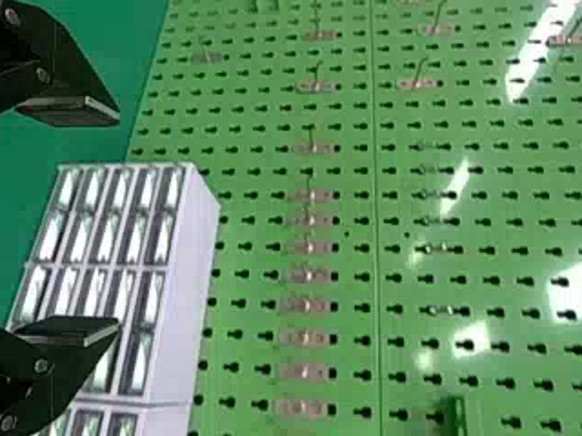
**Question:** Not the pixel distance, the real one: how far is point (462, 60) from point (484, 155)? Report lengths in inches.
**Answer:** Around 8.9 in.

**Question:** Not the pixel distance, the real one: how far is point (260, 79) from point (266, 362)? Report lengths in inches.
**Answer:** Around 22.5 in.

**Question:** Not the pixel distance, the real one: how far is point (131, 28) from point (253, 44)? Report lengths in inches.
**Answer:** Around 10.1 in.

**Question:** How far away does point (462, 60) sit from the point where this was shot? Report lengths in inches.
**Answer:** 31.2 in, roughly.

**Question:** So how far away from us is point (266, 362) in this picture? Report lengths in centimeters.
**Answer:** Point (266, 362) sits about 59.6 cm away.

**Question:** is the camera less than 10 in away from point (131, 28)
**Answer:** No

